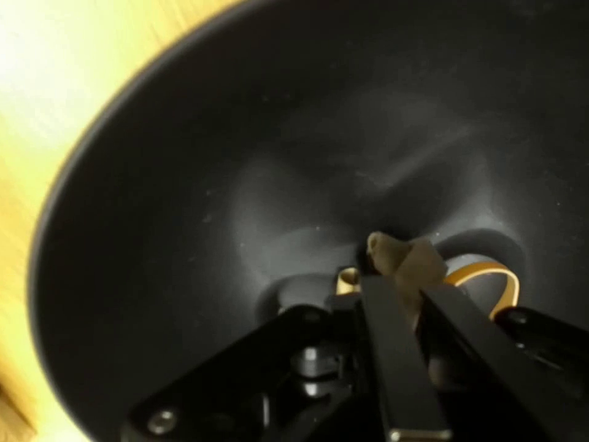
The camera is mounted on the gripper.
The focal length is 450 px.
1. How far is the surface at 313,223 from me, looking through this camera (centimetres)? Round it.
16 cm
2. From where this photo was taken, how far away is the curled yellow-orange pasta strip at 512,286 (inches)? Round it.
6 in
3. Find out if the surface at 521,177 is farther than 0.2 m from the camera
no
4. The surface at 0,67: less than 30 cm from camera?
yes
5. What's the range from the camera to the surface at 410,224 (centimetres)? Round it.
16 cm
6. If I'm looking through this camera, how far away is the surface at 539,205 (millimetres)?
148 mm
